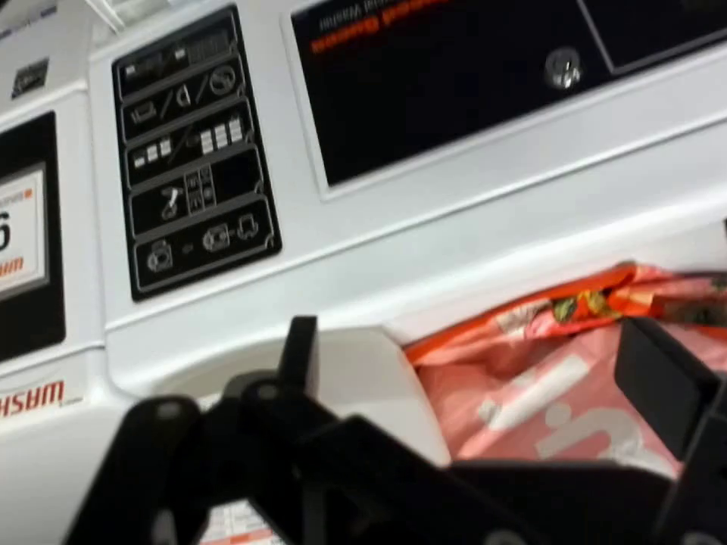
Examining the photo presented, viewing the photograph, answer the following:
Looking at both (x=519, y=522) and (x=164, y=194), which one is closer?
(x=519, y=522)

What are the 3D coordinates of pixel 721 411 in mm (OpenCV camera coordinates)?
(69, 27, 108)

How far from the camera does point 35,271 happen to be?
1.011ft

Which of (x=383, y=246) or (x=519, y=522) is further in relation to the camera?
(x=383, y=246)

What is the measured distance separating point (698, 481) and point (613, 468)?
0.046 ft

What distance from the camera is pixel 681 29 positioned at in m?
0.24

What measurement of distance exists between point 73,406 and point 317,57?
0.716 ft

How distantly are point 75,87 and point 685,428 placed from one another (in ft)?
1.17

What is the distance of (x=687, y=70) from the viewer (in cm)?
23.4

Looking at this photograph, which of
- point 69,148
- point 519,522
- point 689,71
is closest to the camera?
point 519,522

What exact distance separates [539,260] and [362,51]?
136mm

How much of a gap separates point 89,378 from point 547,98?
10.21 inches

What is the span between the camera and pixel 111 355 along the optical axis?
0.920ft

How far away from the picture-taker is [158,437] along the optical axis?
3.89 inches

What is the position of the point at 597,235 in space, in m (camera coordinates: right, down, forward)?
(0.099, -0.015, 0.235)

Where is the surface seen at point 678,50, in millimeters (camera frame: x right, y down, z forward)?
(134, -94, 237)

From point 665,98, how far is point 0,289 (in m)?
0.35

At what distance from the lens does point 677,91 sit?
0.766 ft

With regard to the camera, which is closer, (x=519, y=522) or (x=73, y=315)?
(x=519, y=522)

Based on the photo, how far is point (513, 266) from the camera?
0.797 ft

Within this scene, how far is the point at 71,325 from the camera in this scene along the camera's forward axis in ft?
0.96

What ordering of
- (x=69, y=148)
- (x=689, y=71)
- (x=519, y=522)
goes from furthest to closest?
(x=69, y=148), (x=689, y=71), (x=519, y=522)

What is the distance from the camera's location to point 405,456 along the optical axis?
88 millimetres
